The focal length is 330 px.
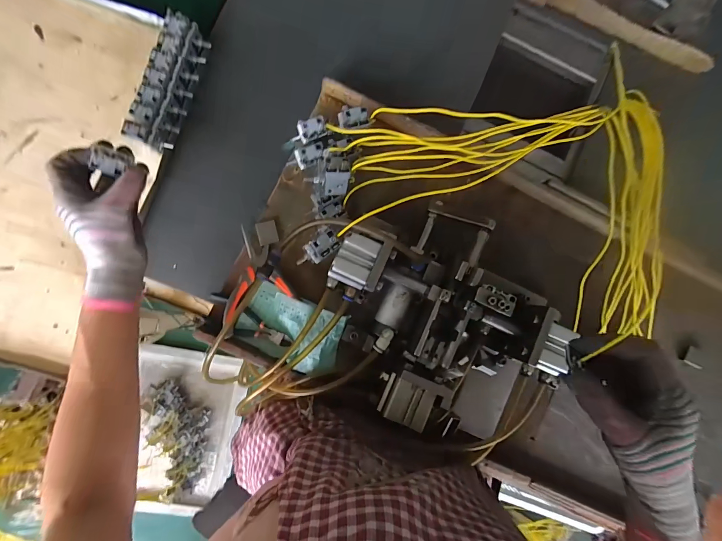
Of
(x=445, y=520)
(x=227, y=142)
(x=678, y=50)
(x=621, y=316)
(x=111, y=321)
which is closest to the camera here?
(x=445, y=520)

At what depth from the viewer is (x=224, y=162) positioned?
493 millimetres

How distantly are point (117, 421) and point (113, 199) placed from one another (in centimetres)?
21.8

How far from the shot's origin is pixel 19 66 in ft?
1.505

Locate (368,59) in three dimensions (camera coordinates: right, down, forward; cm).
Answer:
(1.2, -33.7, 52.9)

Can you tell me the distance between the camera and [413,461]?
1.459 feet

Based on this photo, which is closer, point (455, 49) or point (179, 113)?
point (179, 113)

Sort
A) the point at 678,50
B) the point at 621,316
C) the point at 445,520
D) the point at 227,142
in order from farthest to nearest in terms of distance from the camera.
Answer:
1. the point at 678,50
2. the point at 227,142
3. the point at 621,316
4. the point at 445,520

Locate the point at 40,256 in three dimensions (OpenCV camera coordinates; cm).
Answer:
(-41.9, -1.9, 43.4)

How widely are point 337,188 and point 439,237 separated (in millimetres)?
159

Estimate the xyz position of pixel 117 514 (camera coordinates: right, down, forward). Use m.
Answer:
(-0.209, 0.211, 0.286)

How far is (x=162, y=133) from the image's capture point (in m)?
0.446

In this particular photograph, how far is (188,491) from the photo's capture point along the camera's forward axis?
1.055 metres

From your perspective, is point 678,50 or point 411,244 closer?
point 411,244

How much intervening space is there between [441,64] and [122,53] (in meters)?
0.463

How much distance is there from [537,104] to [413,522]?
25.12 inches

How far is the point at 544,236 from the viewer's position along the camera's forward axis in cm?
49.1

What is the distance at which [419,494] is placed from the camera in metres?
0.258

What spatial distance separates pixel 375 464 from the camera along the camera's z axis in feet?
1.091

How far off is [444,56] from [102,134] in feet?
1.677

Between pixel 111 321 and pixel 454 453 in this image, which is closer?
pixel 111 321

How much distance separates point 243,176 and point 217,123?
8.0 centimetres

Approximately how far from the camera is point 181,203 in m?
0.468
